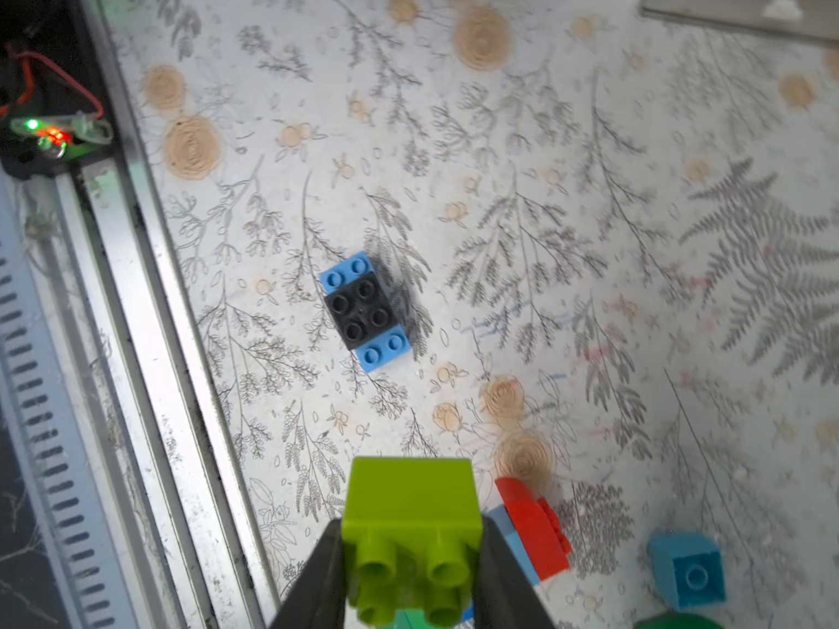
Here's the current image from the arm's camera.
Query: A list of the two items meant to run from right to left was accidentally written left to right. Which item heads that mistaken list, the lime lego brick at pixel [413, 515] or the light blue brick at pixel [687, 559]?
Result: The lime lego brick.
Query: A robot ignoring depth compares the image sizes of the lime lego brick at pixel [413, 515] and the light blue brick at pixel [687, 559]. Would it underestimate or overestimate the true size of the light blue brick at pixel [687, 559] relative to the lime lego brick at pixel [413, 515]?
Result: Underestimate.
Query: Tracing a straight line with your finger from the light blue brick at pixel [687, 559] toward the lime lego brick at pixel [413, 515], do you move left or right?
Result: Left.
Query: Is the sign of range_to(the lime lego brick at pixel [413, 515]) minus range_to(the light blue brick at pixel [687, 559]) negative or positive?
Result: Negative.
